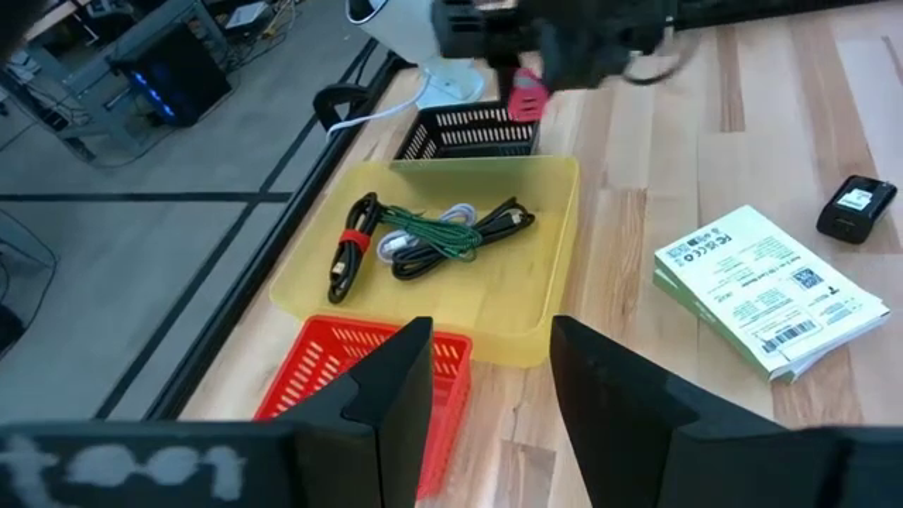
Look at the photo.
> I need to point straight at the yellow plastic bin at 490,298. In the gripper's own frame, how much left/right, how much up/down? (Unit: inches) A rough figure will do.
right: 1 in; down: 5 in
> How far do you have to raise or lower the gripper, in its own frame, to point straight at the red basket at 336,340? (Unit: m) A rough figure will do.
down: 0.15 m
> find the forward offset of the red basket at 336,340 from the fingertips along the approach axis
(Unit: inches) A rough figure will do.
around 10 in
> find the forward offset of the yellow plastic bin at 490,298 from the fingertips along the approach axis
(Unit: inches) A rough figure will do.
around 11 in
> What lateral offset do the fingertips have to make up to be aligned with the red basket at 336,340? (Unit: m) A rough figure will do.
left: 0.11 m
